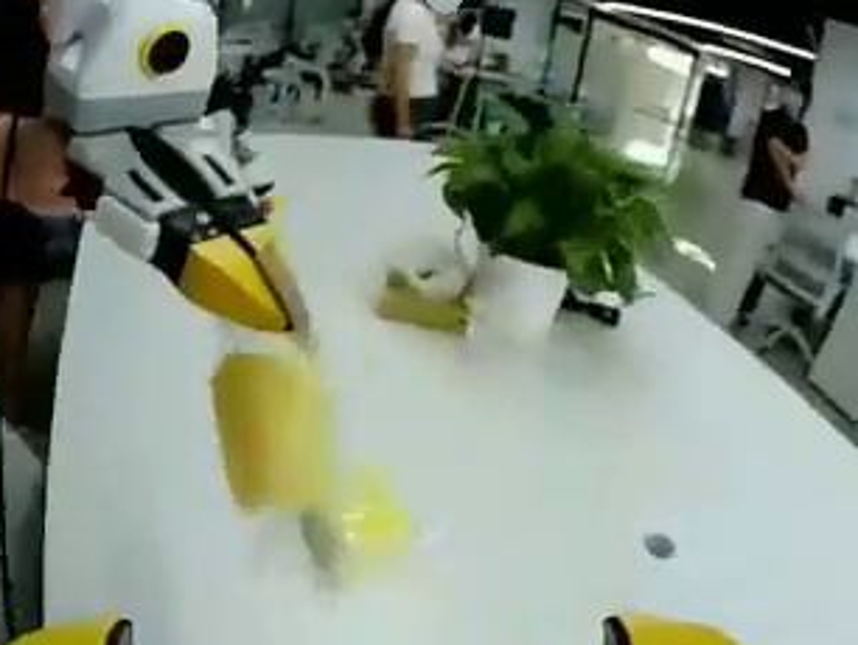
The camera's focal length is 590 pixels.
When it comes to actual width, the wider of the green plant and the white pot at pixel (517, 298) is the green plant.
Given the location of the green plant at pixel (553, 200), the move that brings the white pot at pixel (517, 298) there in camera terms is 3.0 centimeters to the right, 12.5 centimeters up and 10.5 centimeters back.
